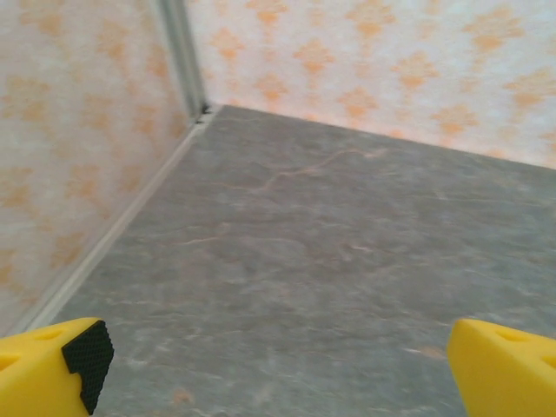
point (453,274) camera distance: 37.5 centimeters.
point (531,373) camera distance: 6.5 centimeters.
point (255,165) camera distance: 50.2 centimeters.
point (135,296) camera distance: 37.8 centimeters.
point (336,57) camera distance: 48.5 centimeters.
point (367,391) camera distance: 30.7 centimeters.
